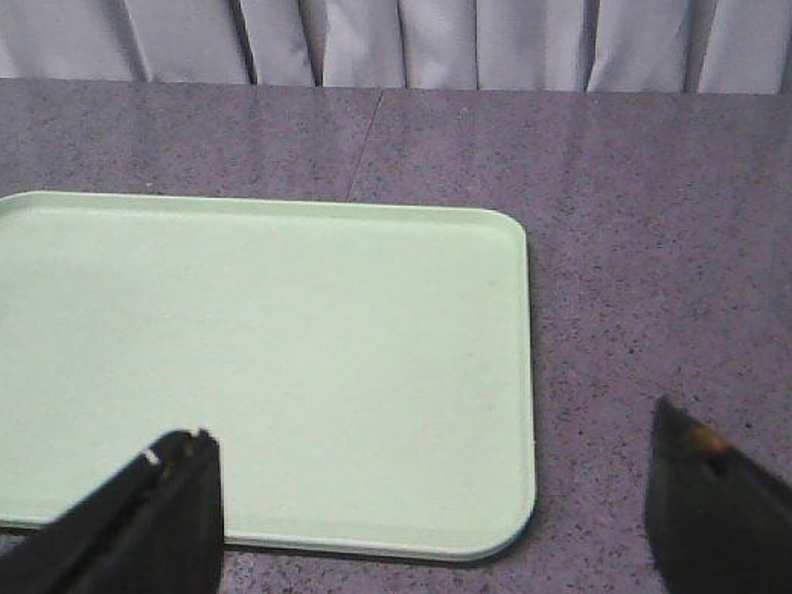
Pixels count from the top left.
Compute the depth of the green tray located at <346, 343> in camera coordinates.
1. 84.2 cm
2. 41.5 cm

2.

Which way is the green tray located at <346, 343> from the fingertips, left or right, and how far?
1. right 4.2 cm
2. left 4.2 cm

2.

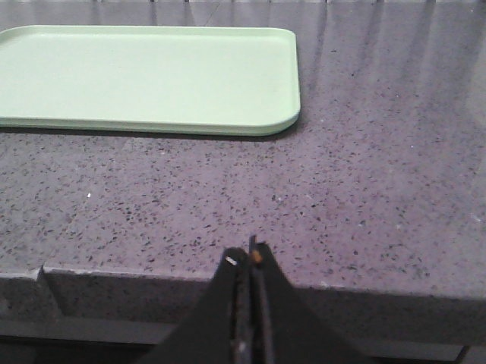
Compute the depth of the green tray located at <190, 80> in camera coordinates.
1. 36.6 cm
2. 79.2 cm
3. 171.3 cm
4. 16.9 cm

1.

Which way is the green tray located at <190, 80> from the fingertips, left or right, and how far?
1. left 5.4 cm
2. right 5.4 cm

1.

